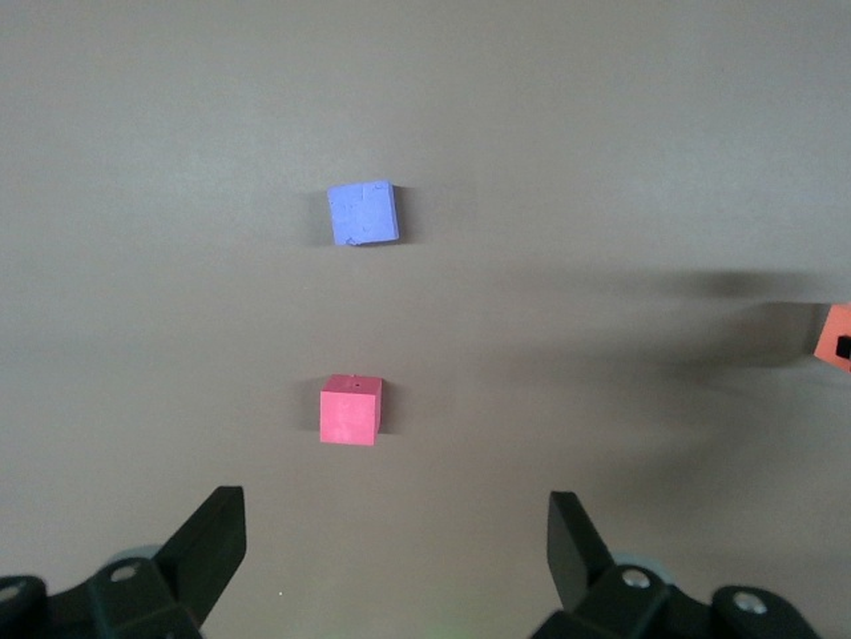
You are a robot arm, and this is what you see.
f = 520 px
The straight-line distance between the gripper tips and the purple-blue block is 0.398 m.
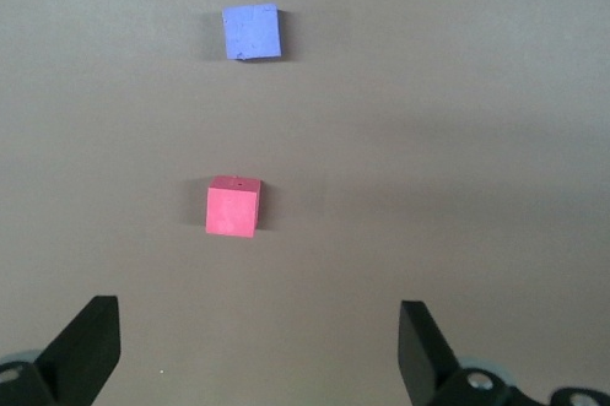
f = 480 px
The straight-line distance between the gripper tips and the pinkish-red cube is 0.421 m.
